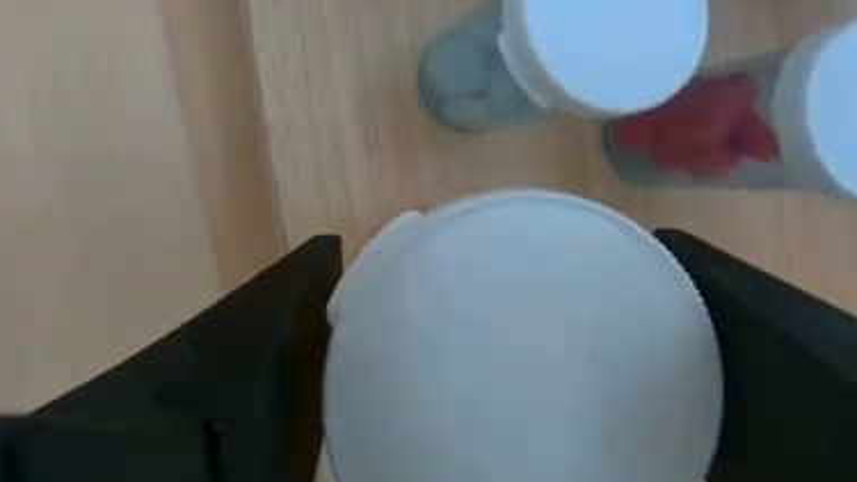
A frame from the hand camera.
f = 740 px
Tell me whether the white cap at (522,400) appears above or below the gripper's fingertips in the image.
Below
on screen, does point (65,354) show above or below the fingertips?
Below
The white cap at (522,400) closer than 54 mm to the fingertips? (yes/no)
Yes
